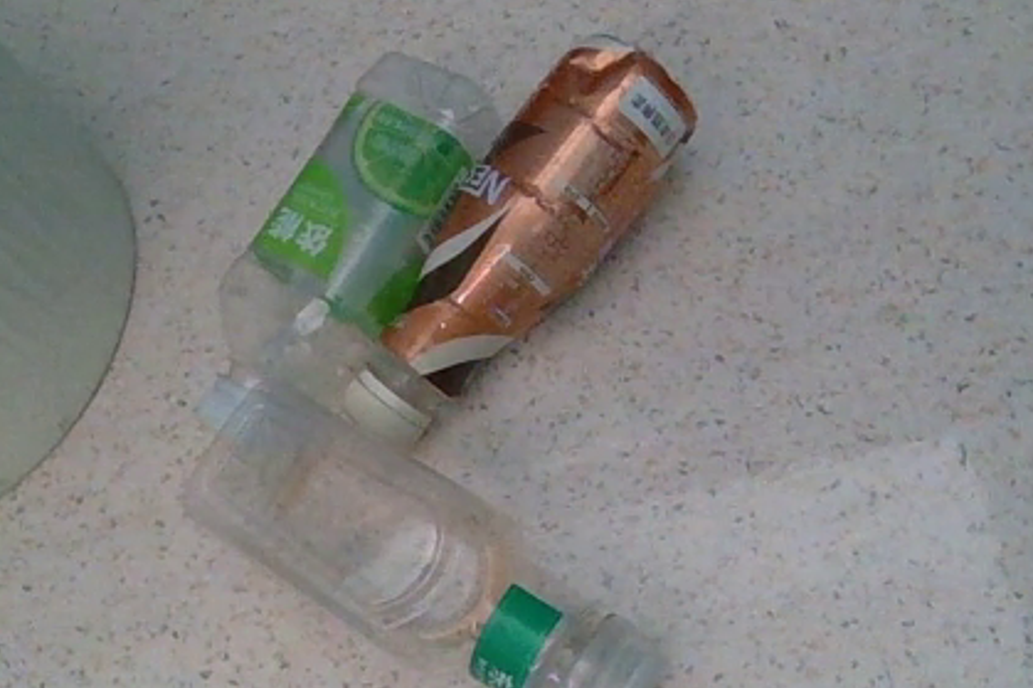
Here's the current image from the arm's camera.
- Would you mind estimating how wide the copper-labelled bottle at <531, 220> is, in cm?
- It measures about 5.5 centimeters.
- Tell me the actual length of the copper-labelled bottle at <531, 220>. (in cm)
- Roughly 13.4 centimeters.
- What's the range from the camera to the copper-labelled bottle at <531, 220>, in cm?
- About 33.2 centimeters.
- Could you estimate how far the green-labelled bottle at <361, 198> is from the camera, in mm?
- I'd estimate 350 millimeters.
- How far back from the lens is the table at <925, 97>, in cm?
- Roughly 36.8 centimeters from the viewpoint.
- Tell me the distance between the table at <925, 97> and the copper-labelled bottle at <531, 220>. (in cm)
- ~16.7 centimeters
